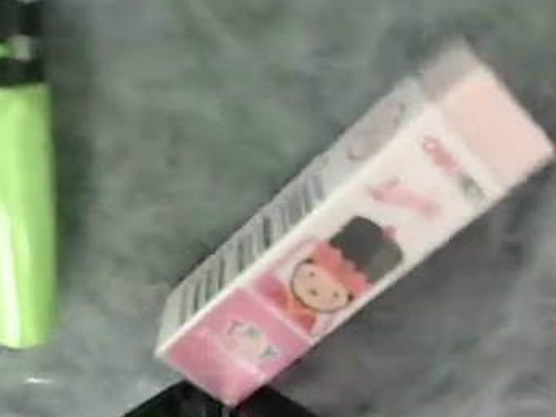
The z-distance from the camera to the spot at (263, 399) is 11.8 cm.
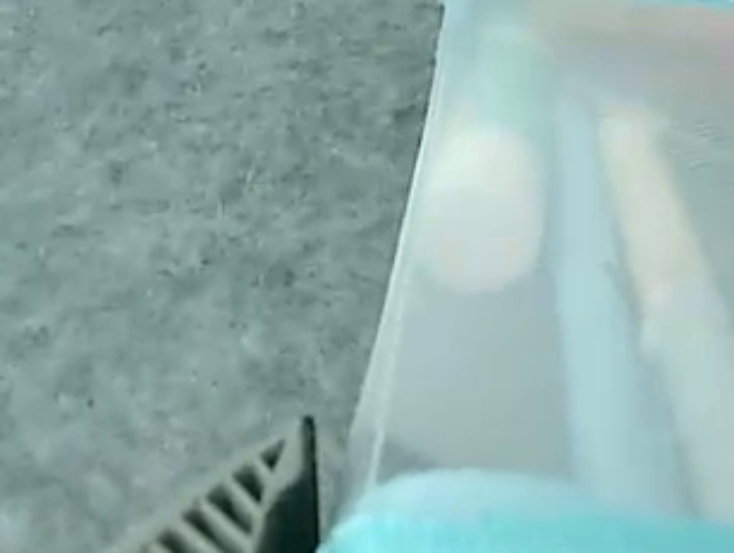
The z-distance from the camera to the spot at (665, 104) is 22.0 cm.
